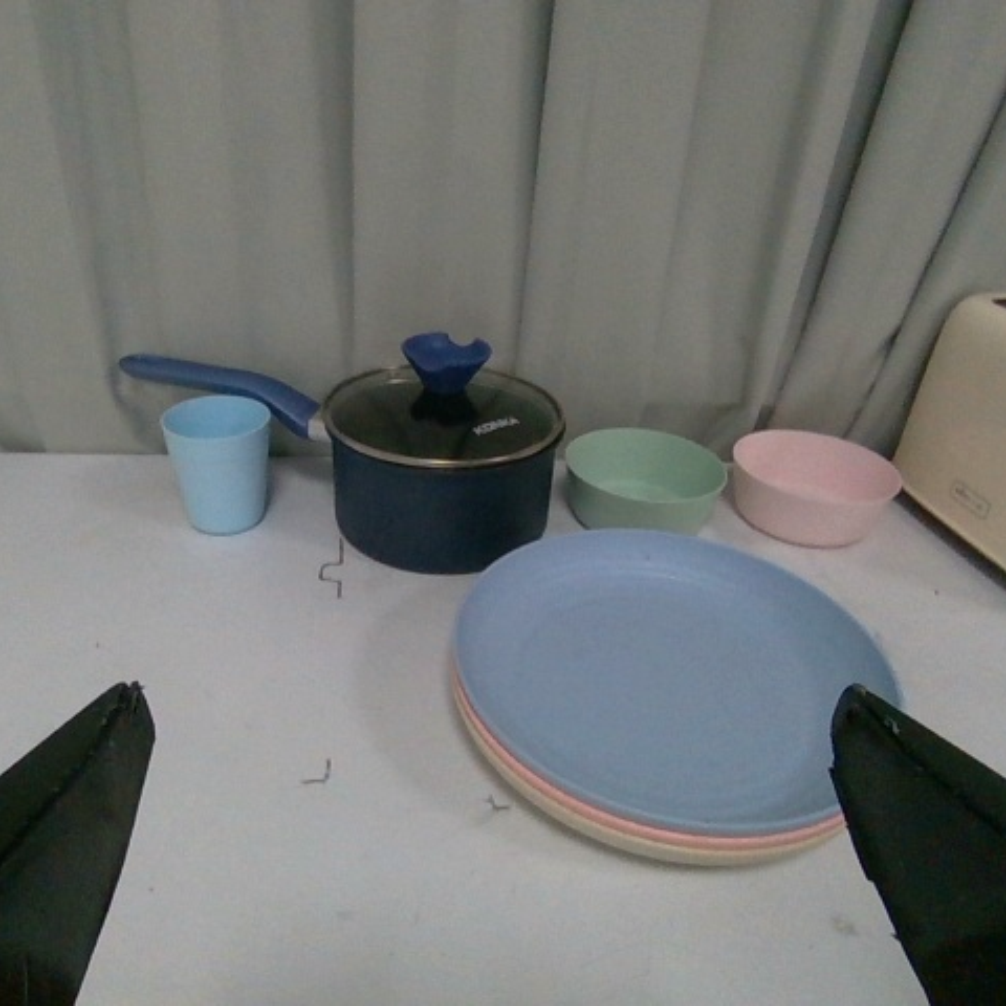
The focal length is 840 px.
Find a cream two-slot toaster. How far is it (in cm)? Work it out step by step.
Location: (981, 451)
Opposite edges: (981, 296), (981, 552)
Size in the image = 552 − 296 = 256 px
Physical size ≈ 18.7 cm
Distance from the camera = focal length × physical size / size in the image = 840 × 18.7 / 256 = 61.4 cm
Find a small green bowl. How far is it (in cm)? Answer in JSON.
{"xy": [652, 480], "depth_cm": 66.7}
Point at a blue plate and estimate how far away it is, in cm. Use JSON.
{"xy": [661, 671], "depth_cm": 47.3}
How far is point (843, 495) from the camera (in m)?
0.655
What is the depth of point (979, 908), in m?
0.078
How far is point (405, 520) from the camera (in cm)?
55.4
